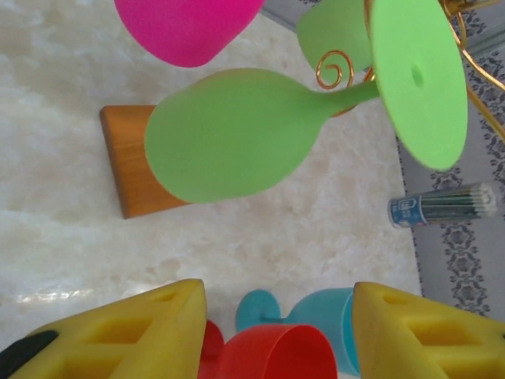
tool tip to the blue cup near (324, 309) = 10 in
